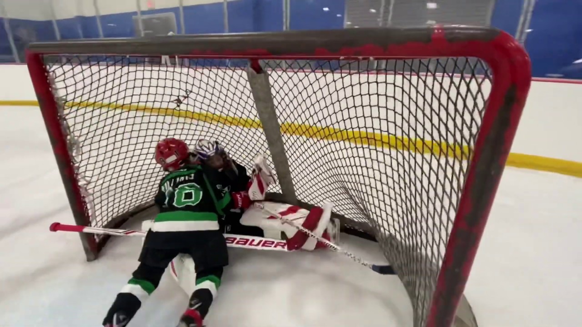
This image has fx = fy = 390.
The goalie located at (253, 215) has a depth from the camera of 202.3cm.
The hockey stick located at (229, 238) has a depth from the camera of 190.8cm.
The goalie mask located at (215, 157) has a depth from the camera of 194.3cm.
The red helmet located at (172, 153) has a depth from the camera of 188.5cm.
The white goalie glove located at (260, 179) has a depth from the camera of 195.6cm.
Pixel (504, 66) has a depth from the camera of 89.9cm.
